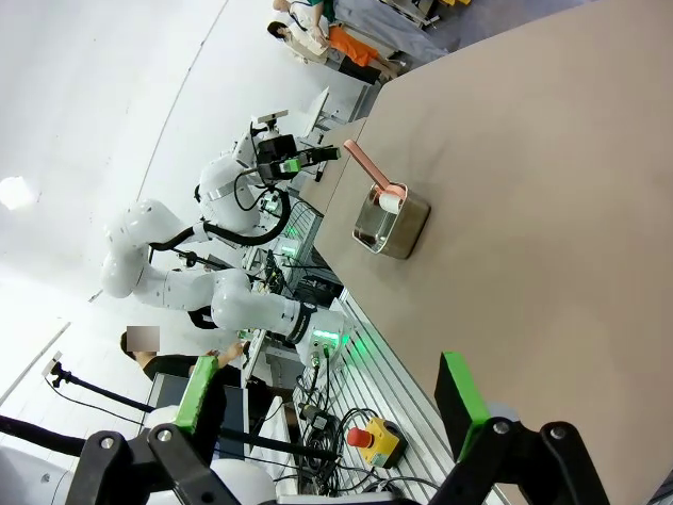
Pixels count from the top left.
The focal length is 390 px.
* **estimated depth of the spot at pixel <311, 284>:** 2.257m
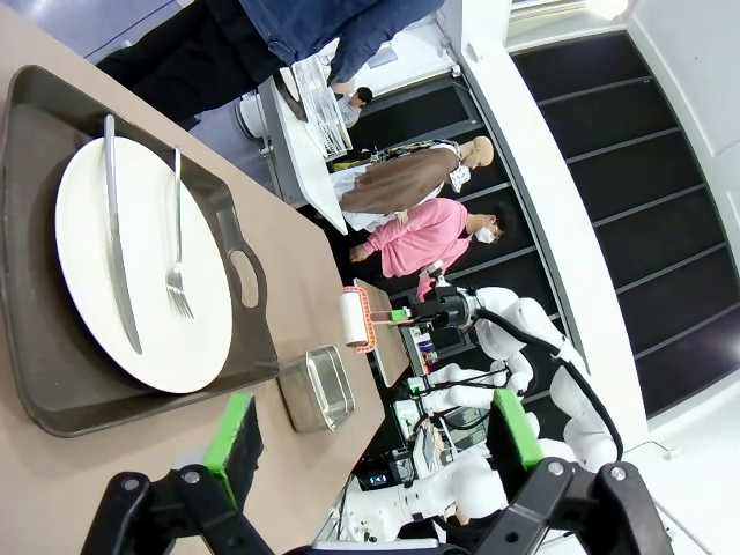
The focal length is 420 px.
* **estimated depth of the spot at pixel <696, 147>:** 4.019m
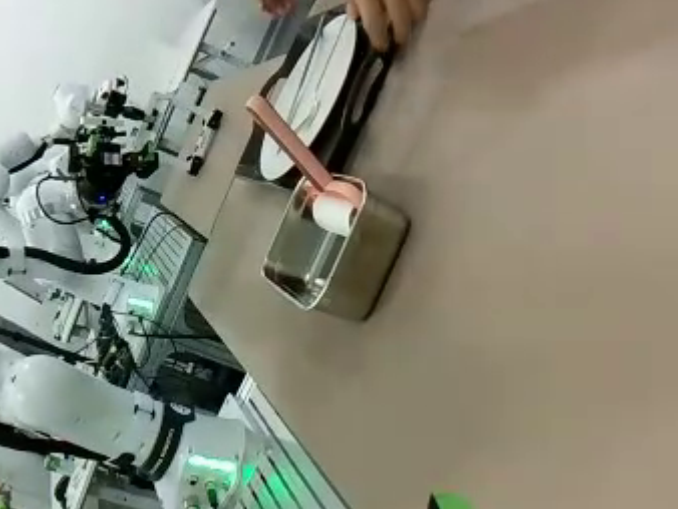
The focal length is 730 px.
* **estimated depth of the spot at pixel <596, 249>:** 0.437m
